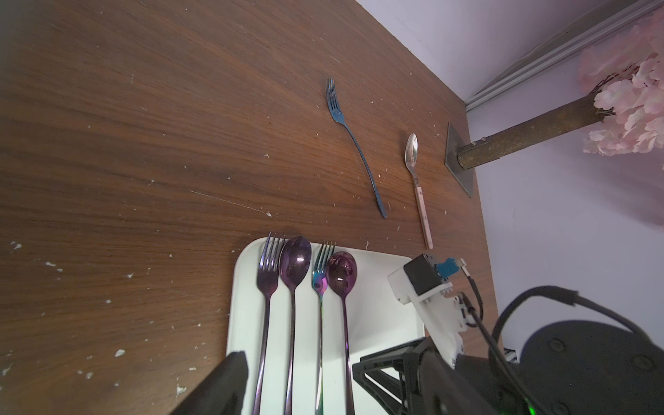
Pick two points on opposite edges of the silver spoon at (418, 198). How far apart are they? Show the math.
Physical size ≈ 20.9 cm
Opposite edges: (409, 136), (424, 237)
Size in the image = √((424 − 409)² + (237 − 136)²) = 102 px
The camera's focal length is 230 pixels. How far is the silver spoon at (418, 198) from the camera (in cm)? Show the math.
Depth = focal length × physical size ÷ size in the image = 230 × 20.9 ÷ 102 = 47.1 cm
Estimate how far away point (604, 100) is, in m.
0.416
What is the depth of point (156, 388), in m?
0.188
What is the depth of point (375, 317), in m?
0.358
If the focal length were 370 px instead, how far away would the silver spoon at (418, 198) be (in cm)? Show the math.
Depth = focal length × physical size ÷ size in the image = 370 × 20.9 ÷ 102 = 75.8 cm
